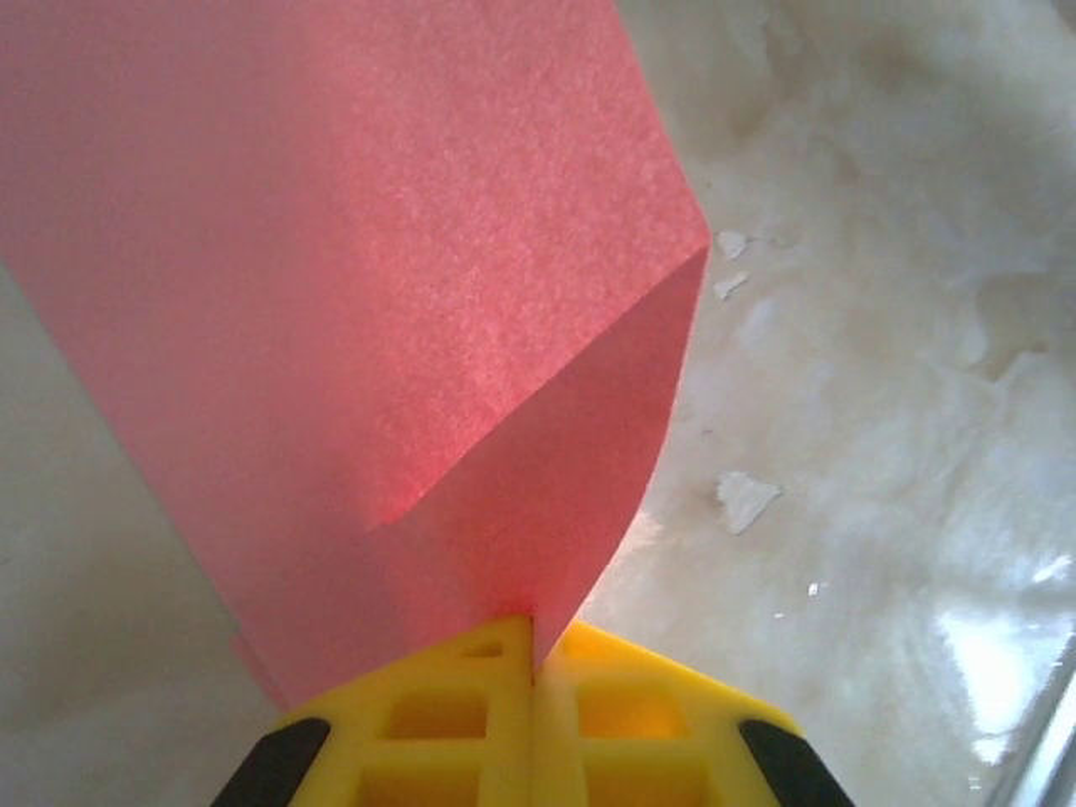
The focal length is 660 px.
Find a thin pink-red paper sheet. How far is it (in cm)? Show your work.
Pixel: (360, 259)
Opposite edges: (63, 351), (683, 351)
Size in the image = 683 - 63 = 620 px
True size ~ 11.0 cm
Depth = focal length * true size / size in the image = 660 * 11.0 / 620 = 11.7 cm
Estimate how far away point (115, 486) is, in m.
0.097
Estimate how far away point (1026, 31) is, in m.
0.210
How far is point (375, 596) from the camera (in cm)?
10.4
